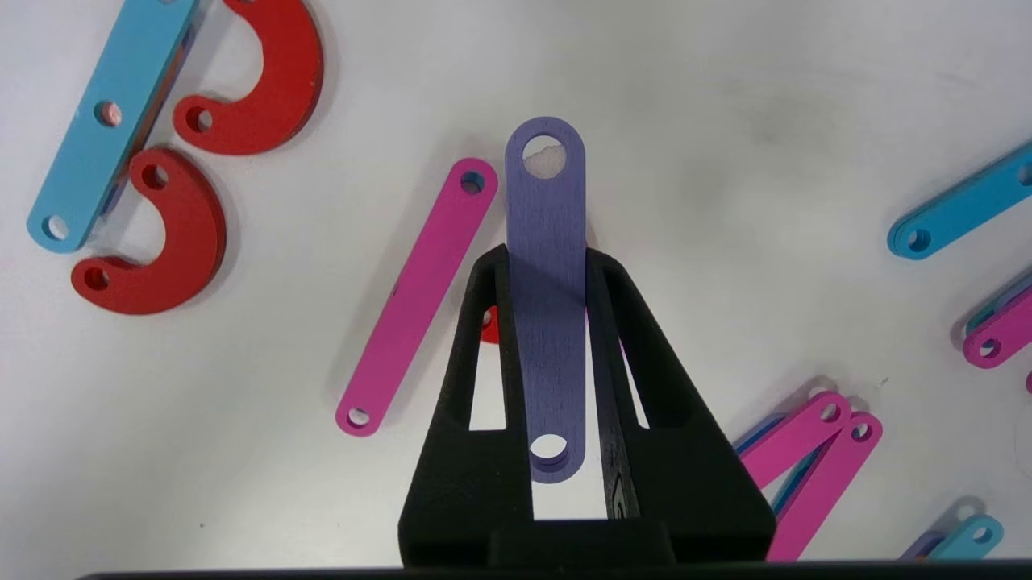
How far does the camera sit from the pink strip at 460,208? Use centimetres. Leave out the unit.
20.5
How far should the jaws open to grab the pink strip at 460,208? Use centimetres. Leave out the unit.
2.0
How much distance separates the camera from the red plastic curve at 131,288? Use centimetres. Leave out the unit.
21.0
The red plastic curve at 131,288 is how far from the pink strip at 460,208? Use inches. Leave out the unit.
5.5
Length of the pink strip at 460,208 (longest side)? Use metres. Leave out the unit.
0.130
